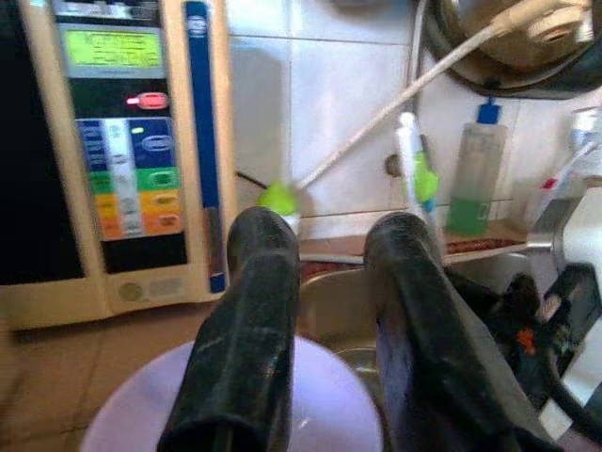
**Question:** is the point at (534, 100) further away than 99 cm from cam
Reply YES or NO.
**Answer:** NO

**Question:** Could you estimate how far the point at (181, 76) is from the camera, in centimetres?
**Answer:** Approximately 29.6 cm.

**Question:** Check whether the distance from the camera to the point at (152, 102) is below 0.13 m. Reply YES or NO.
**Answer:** NO

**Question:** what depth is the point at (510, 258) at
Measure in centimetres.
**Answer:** The point at (510, 258) sits about 56.9 cm away.

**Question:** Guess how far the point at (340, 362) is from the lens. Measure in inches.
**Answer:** The camera is 9.5 in from the point at (340, 362).

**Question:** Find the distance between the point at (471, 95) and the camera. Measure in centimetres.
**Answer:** Its depth is about 57.6 cm.

